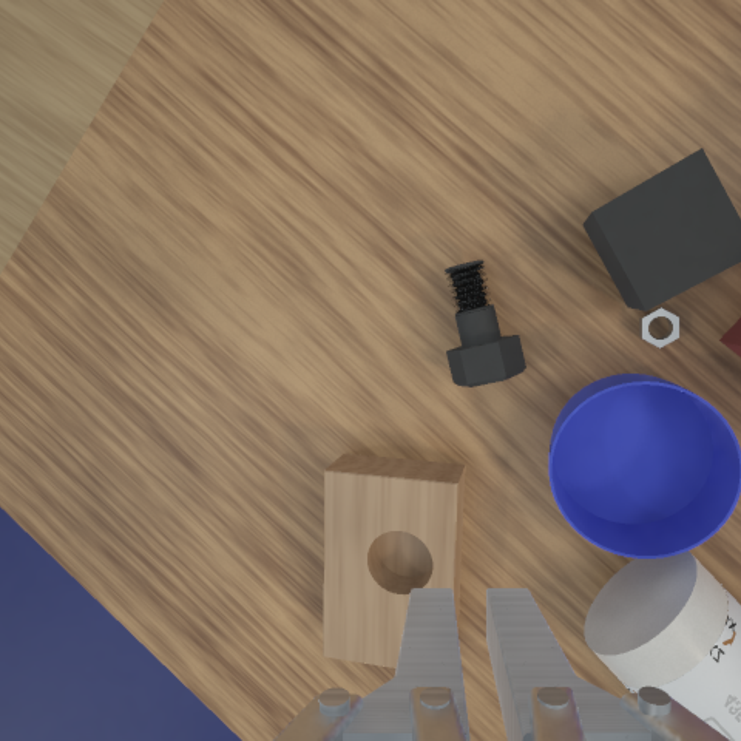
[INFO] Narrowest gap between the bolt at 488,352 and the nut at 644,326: 4.4 cm
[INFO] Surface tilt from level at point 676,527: 87 deg
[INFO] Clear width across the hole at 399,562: 2.7 cm
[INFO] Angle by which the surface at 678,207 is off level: 0 deg
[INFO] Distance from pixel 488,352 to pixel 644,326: 6.0 cm
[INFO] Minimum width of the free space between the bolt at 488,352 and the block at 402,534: 3.6 cm
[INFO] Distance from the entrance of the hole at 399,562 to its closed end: 1.4 cm
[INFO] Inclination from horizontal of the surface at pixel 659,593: 90 deg
